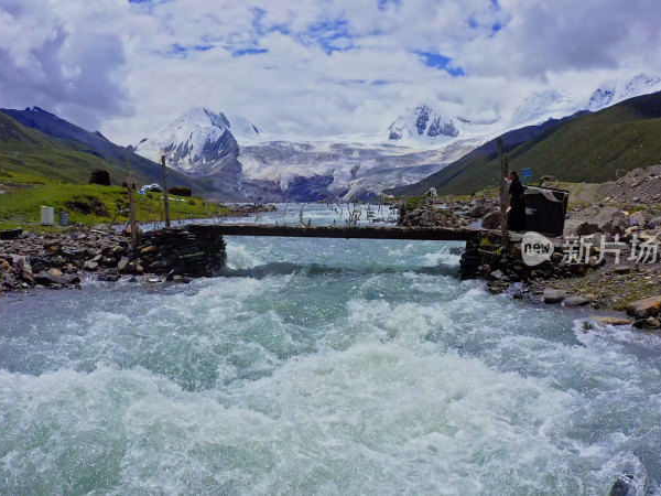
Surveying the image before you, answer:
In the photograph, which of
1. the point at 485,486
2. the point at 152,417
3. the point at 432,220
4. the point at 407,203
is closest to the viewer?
the point at 485,486

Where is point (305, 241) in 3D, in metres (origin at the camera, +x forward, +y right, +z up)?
(40.23, -2.02, 0.48)

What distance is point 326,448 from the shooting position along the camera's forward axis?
28.8ft

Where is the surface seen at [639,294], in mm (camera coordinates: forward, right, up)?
(16351, 10067, -1530)

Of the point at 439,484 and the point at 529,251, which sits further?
the point at 529,251

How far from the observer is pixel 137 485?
25.6 ft

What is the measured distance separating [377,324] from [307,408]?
6064 mm

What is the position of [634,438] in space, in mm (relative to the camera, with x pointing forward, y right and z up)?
(8858, 5357, -3359)

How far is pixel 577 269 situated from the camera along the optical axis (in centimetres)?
1988

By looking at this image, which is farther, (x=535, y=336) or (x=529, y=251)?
(x=529, y=251)

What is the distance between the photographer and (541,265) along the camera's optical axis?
20758 mm

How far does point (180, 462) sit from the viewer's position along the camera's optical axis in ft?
27.4

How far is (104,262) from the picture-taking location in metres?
25.8

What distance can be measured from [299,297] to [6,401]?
38.0ft

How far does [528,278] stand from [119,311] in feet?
53.3

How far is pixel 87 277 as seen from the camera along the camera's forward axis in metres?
24.1

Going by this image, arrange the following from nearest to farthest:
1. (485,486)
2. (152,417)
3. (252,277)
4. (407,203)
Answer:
1. (485,486)
2. (152,417)
3. (252,277)
4. (407,203)

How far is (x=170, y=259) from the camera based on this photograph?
25610 millimetres

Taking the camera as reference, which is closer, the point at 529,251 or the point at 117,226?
the point at 529,251

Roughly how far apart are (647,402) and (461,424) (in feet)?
12.9

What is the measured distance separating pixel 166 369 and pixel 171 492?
16.5 feet

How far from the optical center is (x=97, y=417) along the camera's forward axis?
9.79 meters

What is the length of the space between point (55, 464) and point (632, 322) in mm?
14840
